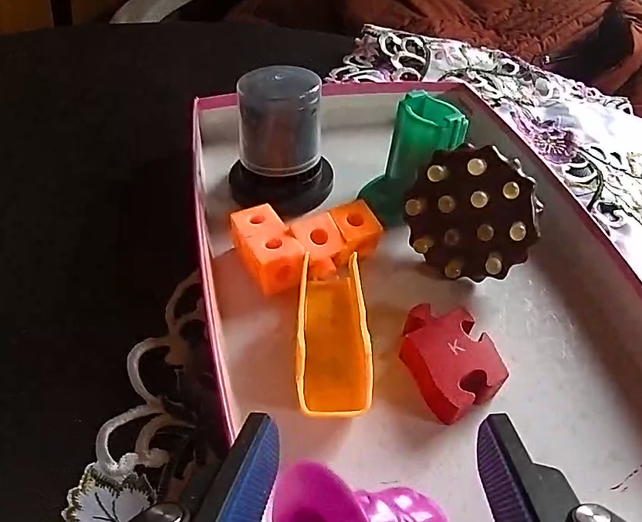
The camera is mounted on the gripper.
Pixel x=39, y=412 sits 16.5 centimetres from the camera.
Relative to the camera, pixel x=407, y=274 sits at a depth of 22.1 centimetres.
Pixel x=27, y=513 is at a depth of 13.5 centimetres.
